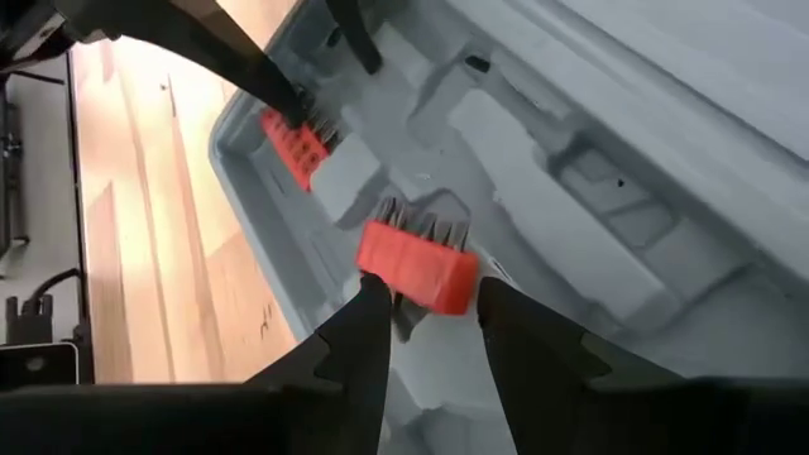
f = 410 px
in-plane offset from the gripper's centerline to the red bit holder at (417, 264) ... 0.006 m to the left; 0.000 m up.
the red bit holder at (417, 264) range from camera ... 0.128 m.
